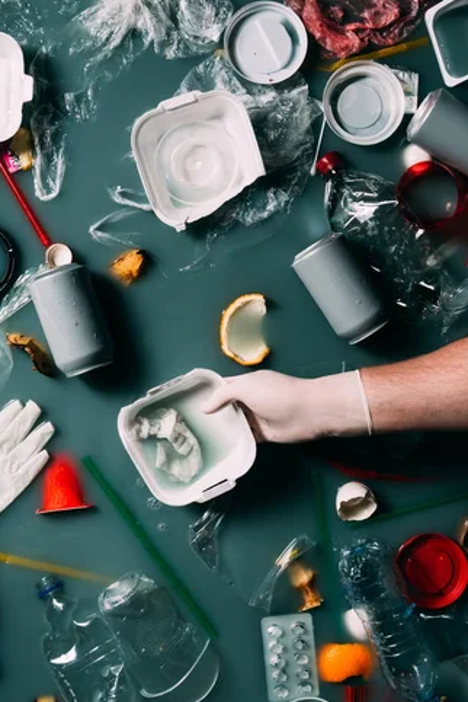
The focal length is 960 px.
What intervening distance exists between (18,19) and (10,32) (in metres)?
0.04

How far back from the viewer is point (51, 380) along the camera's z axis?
221 centimetres

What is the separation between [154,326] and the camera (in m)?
2.23

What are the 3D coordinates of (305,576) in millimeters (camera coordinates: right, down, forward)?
(165, 517, 2221)

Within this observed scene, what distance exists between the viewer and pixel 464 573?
222 centimetres

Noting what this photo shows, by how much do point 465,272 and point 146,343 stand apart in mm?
767

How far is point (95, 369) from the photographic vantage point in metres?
2.21

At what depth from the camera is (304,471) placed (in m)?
2.23

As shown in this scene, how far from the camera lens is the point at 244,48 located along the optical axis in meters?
2.23

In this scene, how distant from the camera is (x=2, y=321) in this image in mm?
2200

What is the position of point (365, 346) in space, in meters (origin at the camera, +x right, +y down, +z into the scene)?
(0.31, -0.01, 2.24)

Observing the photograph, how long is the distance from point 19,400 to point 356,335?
782mm

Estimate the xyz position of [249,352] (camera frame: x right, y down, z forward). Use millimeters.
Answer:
(35, 3, 2222)

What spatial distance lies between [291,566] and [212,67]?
1.17 m

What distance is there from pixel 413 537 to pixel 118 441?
2.35 ft

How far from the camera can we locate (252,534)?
2.24m

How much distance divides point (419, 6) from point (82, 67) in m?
0.81

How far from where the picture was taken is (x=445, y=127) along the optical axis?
2.11m
